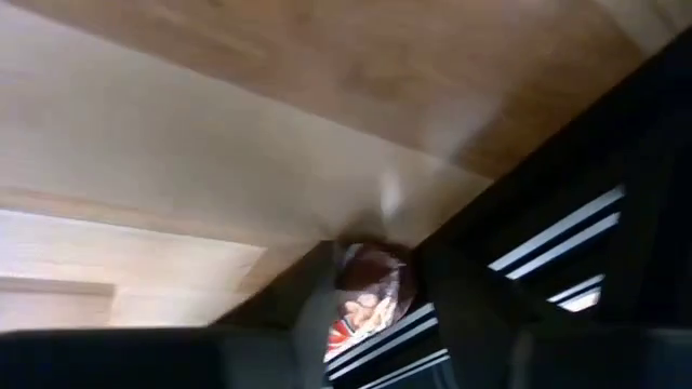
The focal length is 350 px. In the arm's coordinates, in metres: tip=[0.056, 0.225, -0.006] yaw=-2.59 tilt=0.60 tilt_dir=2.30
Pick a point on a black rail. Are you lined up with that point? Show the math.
Black rail: pixel (519, 233)
Spot straight below the gripper: (386, 254)
Error right in the image ~ 0.032 m
Error up in the image ~ 0.020 m
Image right, in the arm's axes = (cos(yaw), sin(yaw)) = (cos(-2.59), sin(-2.59)) = (-0.852, -0.524)
Image up, in the arm's axes = (-sin(yaw), cos(yaw)) = (0.524, -0.852)
Move = error right * image right + error up * image up = 0.032 * (-0.852, -0.524) + 0.020 * (0.524, -0.852) = (-0.017, -0.034) m
Target = tip + move = (0.056, 0.225) + (-0.017, -0.034) = (0.039, 0.191) m
Length of the move = sqrt((-0.017)**2 + (-0.034)**2) = 0.038 m
Lined up (within 0.02 m)? 0.038 >= 0.02, so no
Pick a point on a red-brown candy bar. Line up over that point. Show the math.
Red-brown candy bar: pixel (368, 294)
Spot straight below the gripper: (386, 254)
Error right in the image ~ -0.007 m
Error up in the image ~ 0.002 m
Image right, in the arm's axes = (cos(yaw), sin(yaw)) = (cos(-2.59), sin(-2.59)) = (-0.852, -0.524)
Image up, in the arm's axes = (-sin(yaw), cos(yaw)) = (0.524, -0.852)
Move = error right * image right + error up * image up = -0.007 * (-0.852, -0.524) + 0.002 * (0.524, -0.852) = (0.007, 0.002) m
Target = tip + move = (0.056, 0.225) + (0.007, 0.002) = (0.063, 0.227) m
Length of the move = sqrt(0.007**2 + 0.002**2) = 0.007 m
Lined up before the move (within 0.02 m)? 0.007 < 0.02, so yes
